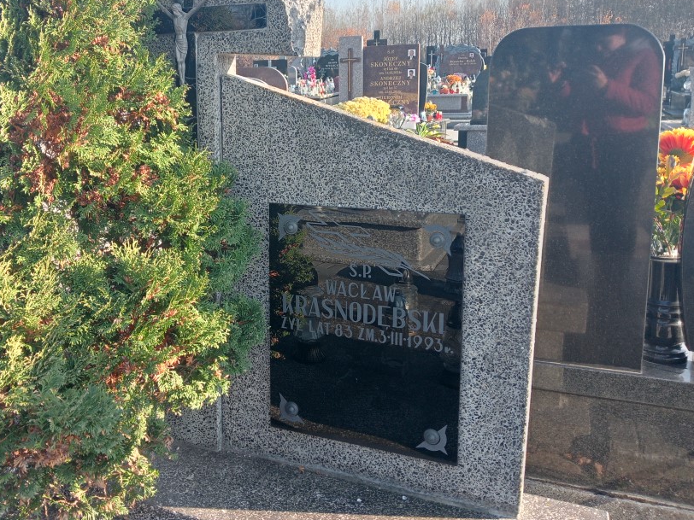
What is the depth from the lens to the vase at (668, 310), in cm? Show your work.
Edge pixels: (670, 257), (665, 364)
Physical span across the line of sight ≈ 32.6 cm
Apparent span = √((670 − 665)² + (364 − 257)²) = 107 px
Focal length ≈ 710 px
Distance = focal length × physical span ÷ apparent span = 710 × 32.6 ÷ 107 = 216.3 cm
